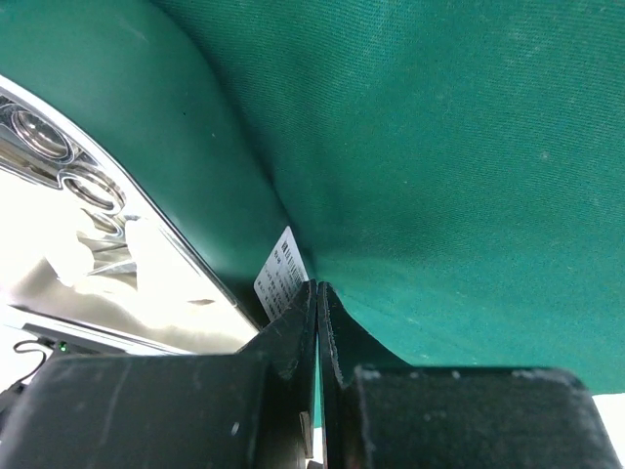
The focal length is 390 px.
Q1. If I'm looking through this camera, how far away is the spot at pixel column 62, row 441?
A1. about 30 millimeters

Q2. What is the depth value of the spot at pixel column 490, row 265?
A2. about 136 millimeters

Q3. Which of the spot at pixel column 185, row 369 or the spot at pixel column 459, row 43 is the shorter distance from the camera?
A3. the spot at pixel column 185, row 369

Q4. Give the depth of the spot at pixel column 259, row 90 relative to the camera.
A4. about 106 millimeters

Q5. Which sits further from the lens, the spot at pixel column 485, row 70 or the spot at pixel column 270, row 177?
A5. the spot at pixel column 270, row 177

